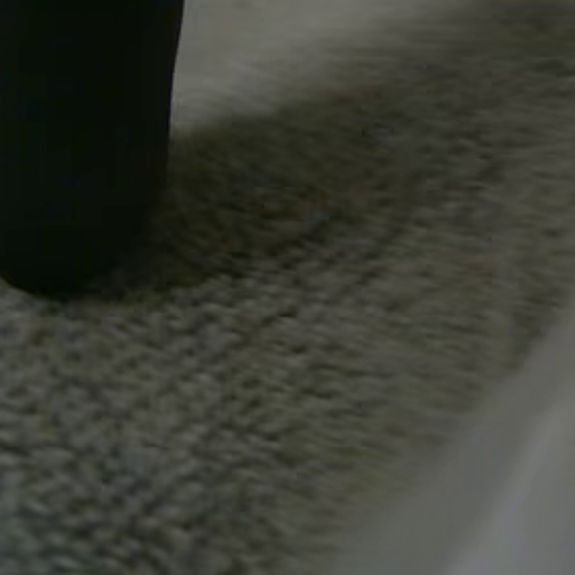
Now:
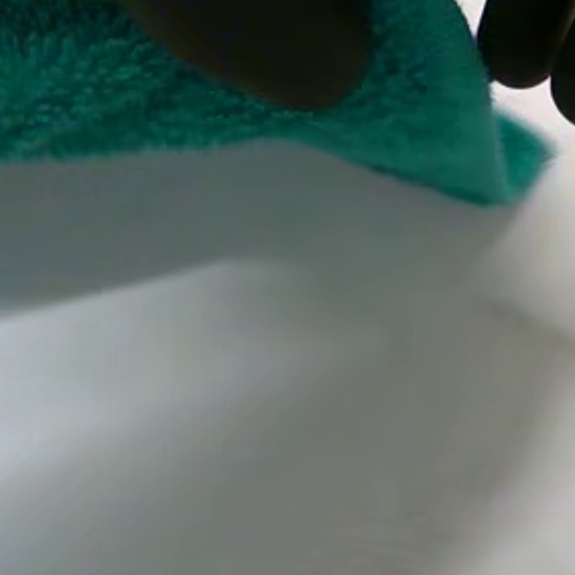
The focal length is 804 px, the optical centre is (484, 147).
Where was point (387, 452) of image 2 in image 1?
out of view
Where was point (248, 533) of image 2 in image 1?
out of view
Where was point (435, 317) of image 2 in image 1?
out of view
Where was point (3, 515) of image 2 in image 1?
out of view
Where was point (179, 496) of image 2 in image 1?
out of view
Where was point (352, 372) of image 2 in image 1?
out of view
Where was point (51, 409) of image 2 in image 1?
out of view
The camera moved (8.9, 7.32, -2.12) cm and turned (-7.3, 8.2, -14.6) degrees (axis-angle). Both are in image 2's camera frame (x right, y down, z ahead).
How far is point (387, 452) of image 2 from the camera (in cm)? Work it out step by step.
Match in image 1: out of view, so can't triangulate
Depth ≈ 16.4 cm
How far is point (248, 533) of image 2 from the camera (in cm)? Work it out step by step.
Match in image 1: out of view, so can't triangulate
Depth ≈ 14.0 cm
